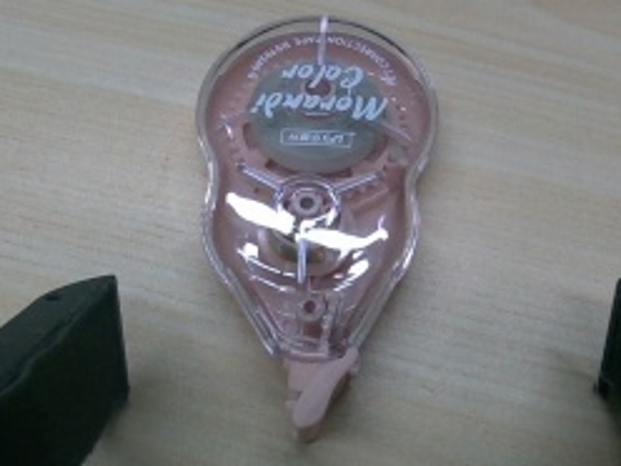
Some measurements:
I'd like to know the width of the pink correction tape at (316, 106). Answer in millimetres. 42 mm.
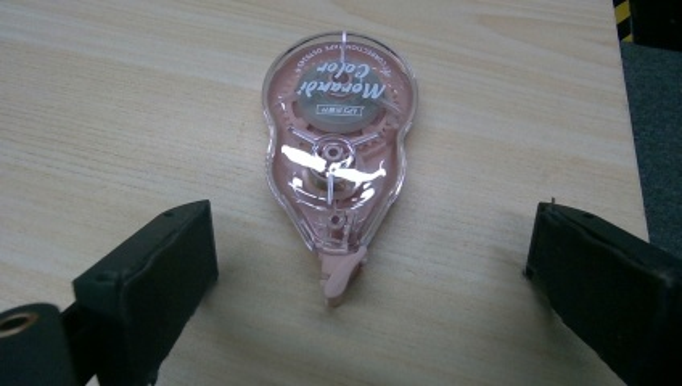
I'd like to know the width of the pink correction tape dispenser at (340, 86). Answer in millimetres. 42 mm.
